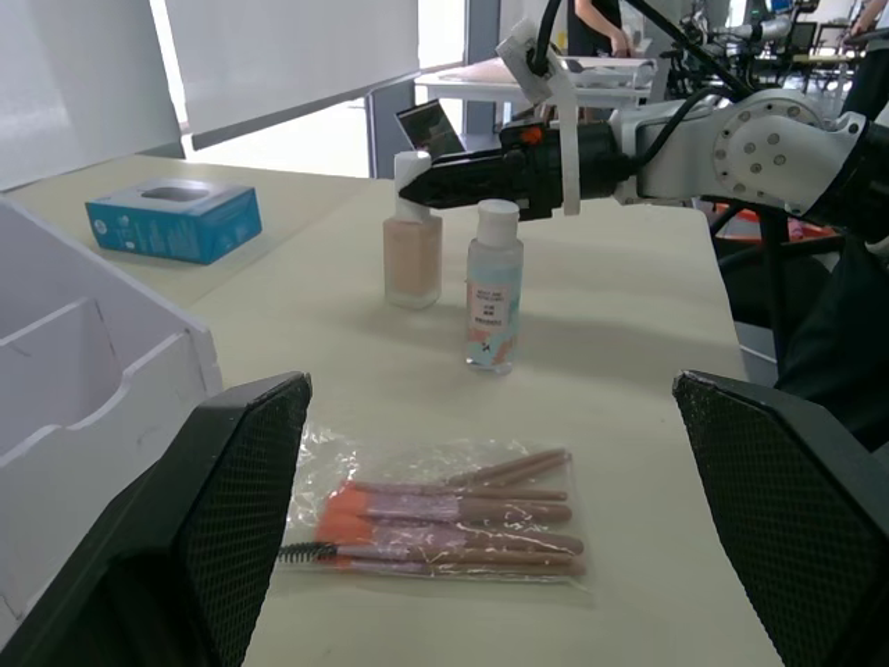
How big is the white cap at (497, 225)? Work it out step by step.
True span ≈ 2.5 cm
Edges: (496, 246), (499, 201)
Span in the image = sqrt((499 - 496)^2 + (246 - 201)^2) = 45 px
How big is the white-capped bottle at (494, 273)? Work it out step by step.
True span ≈ 10.5 cm
Edges: (487, 370), (500, 200)
Span in the image = sqrt((500 - 487)^2 + (370 - 200)^2) = 170 px
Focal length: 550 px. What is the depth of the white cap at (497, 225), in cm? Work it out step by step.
Distance = focal length * true span / span in the image = 550 * 2.5 / 45 = 30.6 cm
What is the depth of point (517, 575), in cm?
21.4
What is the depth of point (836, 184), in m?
0.29
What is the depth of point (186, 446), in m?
0.07
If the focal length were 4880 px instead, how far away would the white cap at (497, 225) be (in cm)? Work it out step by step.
Distance = focal length * true span / span in the image = 4880 * 2.5 / 45 = 271.1 cm
